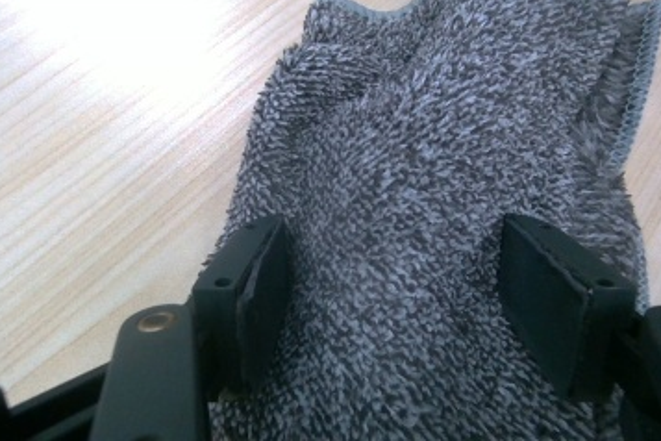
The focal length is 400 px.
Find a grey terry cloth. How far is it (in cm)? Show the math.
Pixel: (447, 113)
Edge pixels: (230, 208), (636, 227)
Apparent size = √((636 − 230)² + (227 − 208)²) = 406 px
Physical size ≈ 10.2 cm
Depth = focal length × physical size ÷ apparent size = 400 × 10.2 ÷ 406 = 10.0 cm
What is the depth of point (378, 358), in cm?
8.5
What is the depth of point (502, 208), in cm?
9.8
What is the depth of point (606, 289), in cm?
6.5
